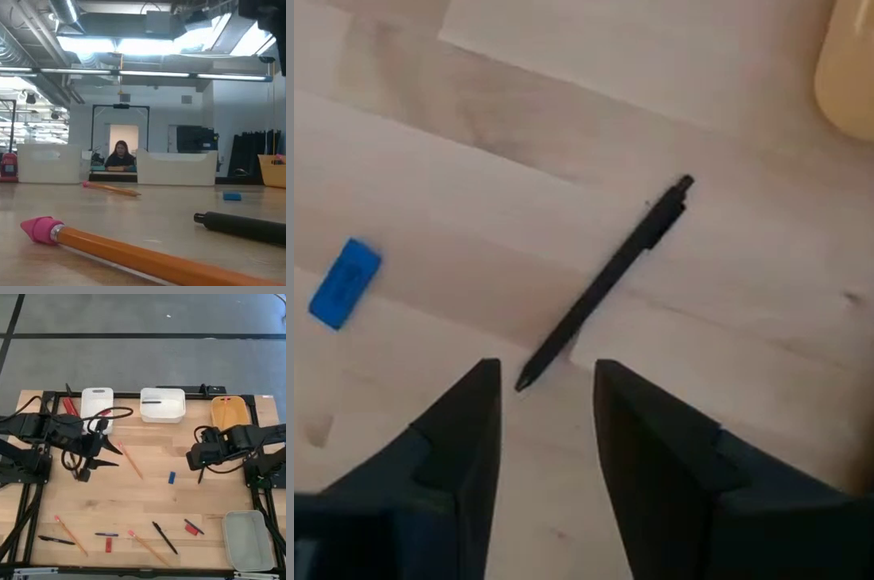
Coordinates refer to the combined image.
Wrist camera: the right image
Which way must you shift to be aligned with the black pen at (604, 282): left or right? Hmm, right.
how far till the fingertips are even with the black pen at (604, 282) The black pen at (604, 282): 0.167 meters.
